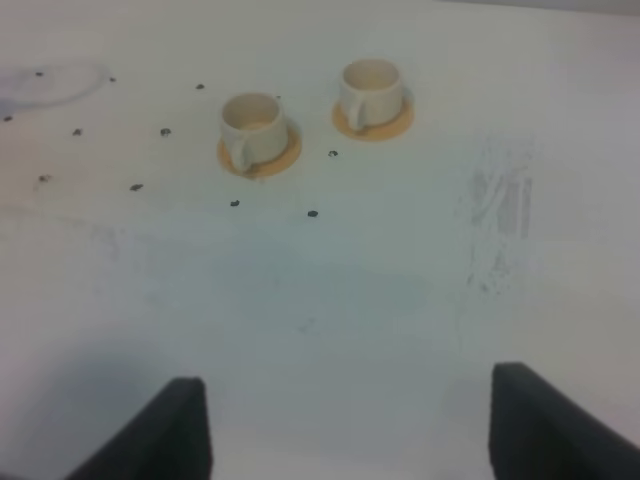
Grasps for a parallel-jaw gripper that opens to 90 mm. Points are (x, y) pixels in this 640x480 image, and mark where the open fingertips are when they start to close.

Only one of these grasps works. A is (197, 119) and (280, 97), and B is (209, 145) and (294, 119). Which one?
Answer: B

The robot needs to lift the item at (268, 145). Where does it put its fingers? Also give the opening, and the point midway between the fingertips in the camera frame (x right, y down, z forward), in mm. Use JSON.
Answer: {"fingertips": [[212, 145], [299, 129]], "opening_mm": 77, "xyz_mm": [-54, -93, 523]}

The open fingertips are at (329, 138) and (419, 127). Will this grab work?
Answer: No

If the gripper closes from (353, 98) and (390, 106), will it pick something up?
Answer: No

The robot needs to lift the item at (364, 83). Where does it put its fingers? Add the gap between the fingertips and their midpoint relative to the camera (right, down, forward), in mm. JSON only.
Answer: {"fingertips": [[336, 94], [408, 111]], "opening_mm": 71, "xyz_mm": [49, -128, 548]}

